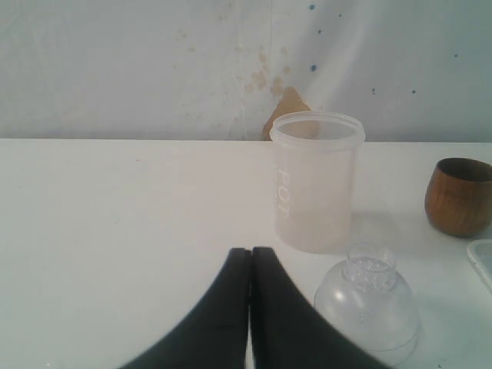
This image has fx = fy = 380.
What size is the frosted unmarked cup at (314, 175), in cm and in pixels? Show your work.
Real span ≈ 16.2 cm
Edges: (310, 251), (319, 112)
Apparent span = √((319 − 310)² + (251 − 112)²) = 139 px
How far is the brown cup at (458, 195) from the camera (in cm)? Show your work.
Real span ≈ 9.4 cm
Edges: (458, 158), (458, 236)
Apparent span = 236 − 158 = 78 px
Distance = focal length × real span / apparent span = 380 × 9.4 / 78 = 45.8 cm
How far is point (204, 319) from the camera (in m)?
0.08
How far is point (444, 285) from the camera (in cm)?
38.4
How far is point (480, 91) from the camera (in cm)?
70.2
